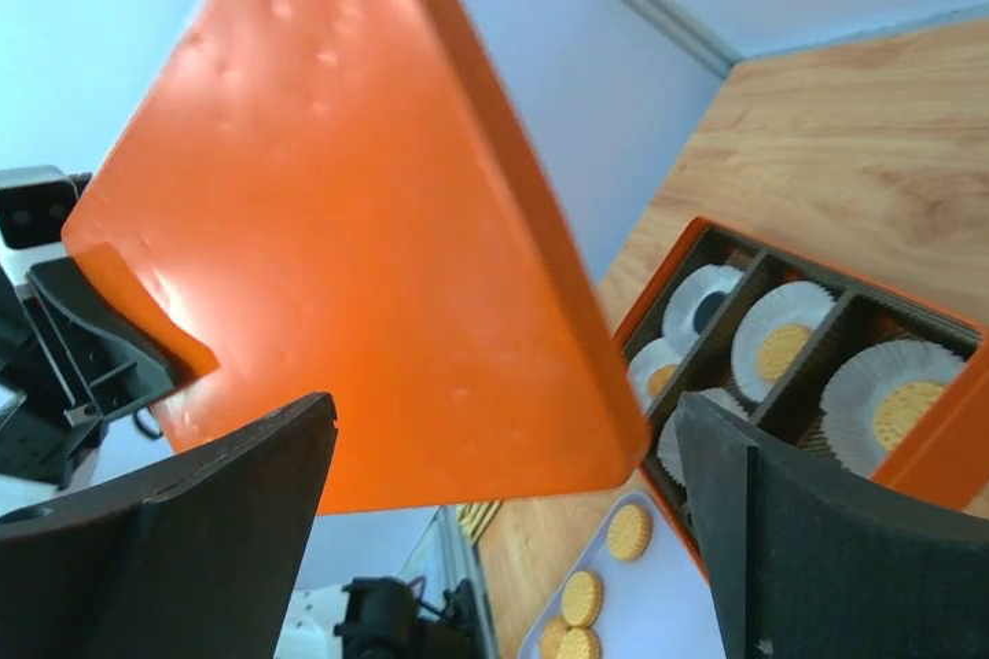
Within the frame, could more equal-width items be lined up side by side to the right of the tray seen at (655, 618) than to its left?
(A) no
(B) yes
(A) no
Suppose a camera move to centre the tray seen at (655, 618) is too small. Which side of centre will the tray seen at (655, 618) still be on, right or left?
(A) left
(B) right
(B) right
